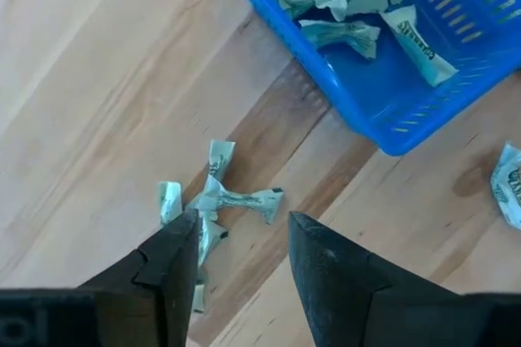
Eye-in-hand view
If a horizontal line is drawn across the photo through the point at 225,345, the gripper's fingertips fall above it.
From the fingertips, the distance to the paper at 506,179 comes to 21.1 centimeters.
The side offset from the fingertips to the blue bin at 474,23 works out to 14.9 centimeters to the right.
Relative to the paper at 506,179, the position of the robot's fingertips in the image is lower.
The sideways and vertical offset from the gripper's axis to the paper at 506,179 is 18.4 centimeters to the right and 2.2 centimeters down.
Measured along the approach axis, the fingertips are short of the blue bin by 12.1 centimeters.
